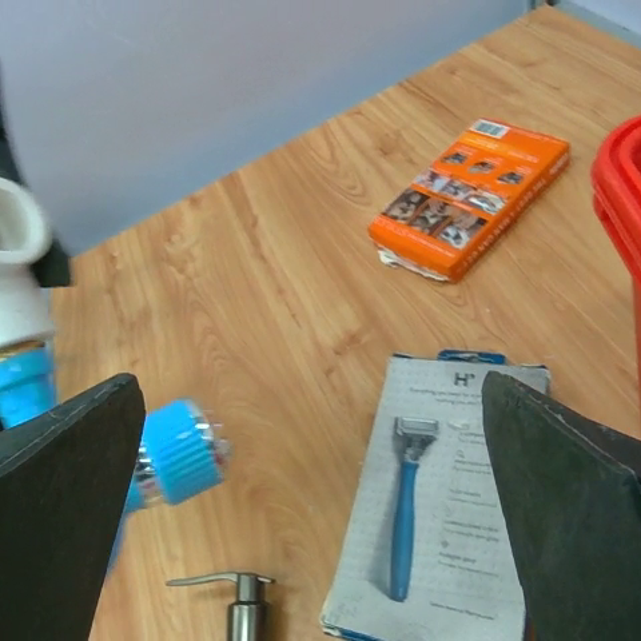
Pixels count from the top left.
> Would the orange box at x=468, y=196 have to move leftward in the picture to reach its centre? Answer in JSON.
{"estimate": "yes"}
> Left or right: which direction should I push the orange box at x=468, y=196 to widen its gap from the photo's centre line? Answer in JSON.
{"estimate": "right"}
